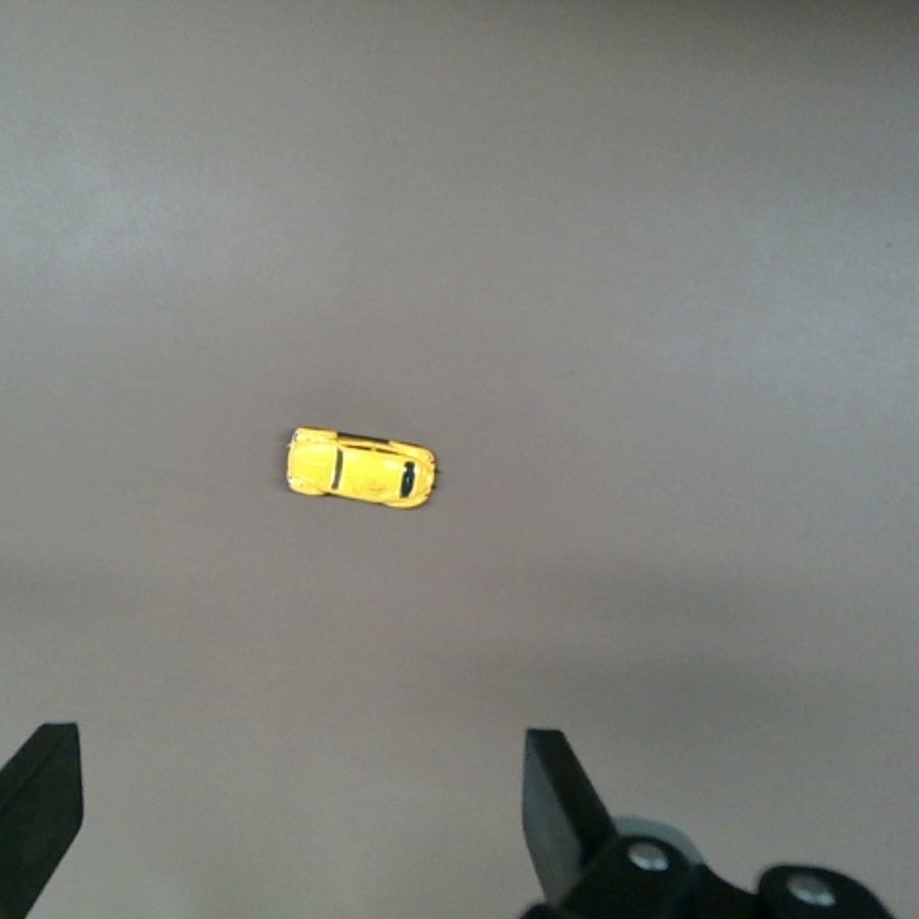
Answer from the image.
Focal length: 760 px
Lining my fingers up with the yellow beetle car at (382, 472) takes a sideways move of 3.0 centimeters to the right.
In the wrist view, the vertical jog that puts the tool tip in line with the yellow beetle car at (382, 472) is 1.7 centimeters up.
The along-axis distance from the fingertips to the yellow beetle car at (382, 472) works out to 36.3 centimeters.
